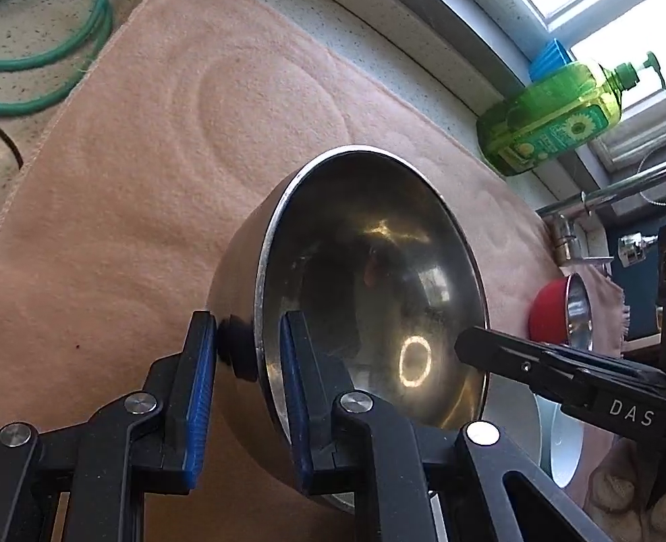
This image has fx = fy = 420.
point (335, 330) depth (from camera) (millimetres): 181
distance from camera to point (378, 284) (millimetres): 197
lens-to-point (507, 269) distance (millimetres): 418
